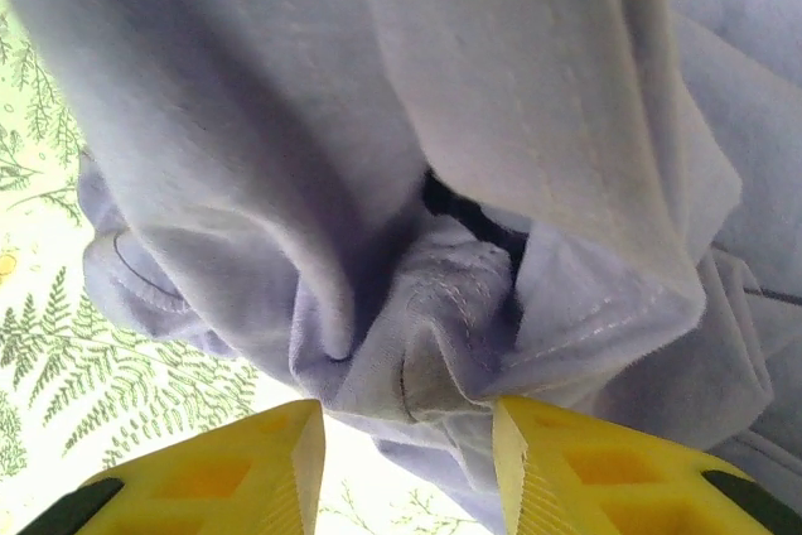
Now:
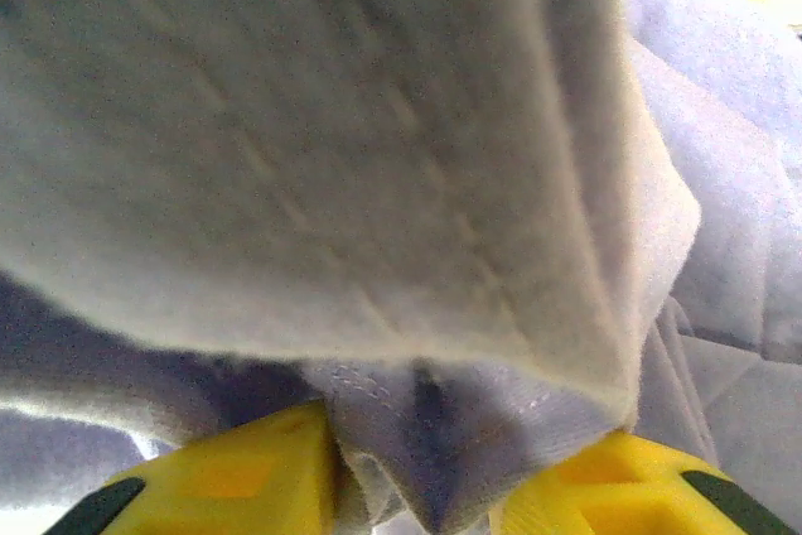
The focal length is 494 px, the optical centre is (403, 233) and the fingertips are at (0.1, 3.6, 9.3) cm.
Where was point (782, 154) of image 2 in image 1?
out of view
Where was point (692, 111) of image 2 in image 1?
[768, 96]
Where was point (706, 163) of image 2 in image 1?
[780, 142]
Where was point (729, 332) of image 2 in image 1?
[799, 297]
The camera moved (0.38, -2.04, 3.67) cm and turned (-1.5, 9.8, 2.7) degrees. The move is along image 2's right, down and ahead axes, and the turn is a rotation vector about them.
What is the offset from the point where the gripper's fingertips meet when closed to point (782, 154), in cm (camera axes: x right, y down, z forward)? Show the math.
Same point in image 1: out of view, so can't triangulate
Depth ≈ 16.3 cm
Right of the camera ≈ 12.7 cm
Down from the camera ≈ -2.6 cm
From the fingertips = (right, down, depth) − fingertips = (12.7, -2.6, 16.3) − (0.1, 3.6, 9.3) = (12.6, -6.2, 7.0) cm
Would the fingertips close on that exact spot? no
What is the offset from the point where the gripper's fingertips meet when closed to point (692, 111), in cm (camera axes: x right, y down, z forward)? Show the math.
Same point in image 1: (768, 96)
Lens distortion: small
With the camera's turn undone = (768, 96) rotated by (1.5, -9.8, -2.7) degrees = (647, 83)
Parallax in x = 647 − 692 = -45 px
Pixels from centre = 647 − 403 = 244 px
Depth = (focal length × move right − pixels from centre × move ahead) ÷ parallax = (494 × 0.38 − 244 × 3.67) ÷ (-45) = (187.72 − 895.48) ÷ (-45) = -707.76 ÷ (-45) = 15.7 cm
Right of the camera = (x − centre x) × depth ÷ focal length = (692 − 403) × 15.7 ÷ 494 = 9.2 cm
Down from the camera = (y − centre y) × depth ÷ focal length = (111 − 233) × 15.7 ÷ 494 = -3.9 cm
From the fingertips = (right, down, depth) − fingertips = (9.2, -3.9, 15.7) − (0.1, 3.6, 9.3) = (9.1, -7.5, 6.4) cm
Would the fingertips close on that exact spot? no
